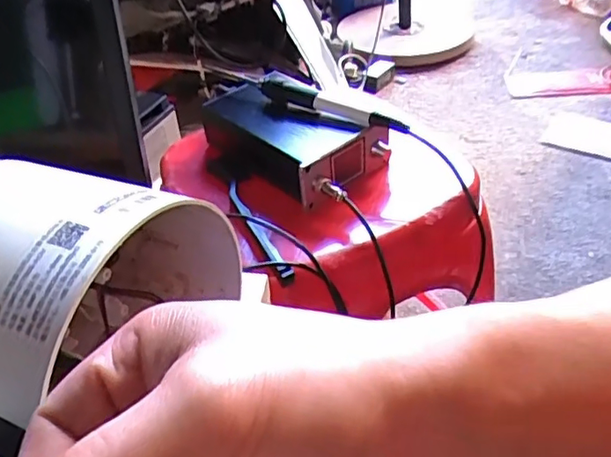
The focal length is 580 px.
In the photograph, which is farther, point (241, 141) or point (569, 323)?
point (241, 141)

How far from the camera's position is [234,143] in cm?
53.6

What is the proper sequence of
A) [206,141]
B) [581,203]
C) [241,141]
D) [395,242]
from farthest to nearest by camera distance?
[581,203]
[206,141]
[241,141]
[395,242]

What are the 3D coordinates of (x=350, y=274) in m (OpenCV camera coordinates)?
(0.036, 0.036, 0.456)

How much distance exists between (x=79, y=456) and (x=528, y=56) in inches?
64.72

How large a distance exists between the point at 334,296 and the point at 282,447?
30.5 cm

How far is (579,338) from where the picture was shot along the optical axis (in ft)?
0.655

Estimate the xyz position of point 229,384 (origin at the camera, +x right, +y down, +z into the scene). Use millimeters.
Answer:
(-19, 38, 142)

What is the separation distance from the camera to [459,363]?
6.86 inches

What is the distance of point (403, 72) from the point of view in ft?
5.142

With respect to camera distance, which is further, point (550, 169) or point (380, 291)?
point (550, 169)

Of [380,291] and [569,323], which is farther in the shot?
[380,291]

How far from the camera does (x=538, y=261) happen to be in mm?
1011

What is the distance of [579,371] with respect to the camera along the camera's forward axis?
19.4 centimetres

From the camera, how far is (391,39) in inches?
65.63

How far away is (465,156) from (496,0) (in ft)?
2.689

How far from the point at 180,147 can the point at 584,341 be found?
1.525 feet

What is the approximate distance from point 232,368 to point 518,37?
1761 mm

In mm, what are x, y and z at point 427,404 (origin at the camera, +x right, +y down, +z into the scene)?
(35, 51, 168)

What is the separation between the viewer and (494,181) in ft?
3.876

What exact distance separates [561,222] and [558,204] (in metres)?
0.056

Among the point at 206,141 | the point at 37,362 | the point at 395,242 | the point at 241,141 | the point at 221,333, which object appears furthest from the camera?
the point at 206,141

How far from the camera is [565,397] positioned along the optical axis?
191mm
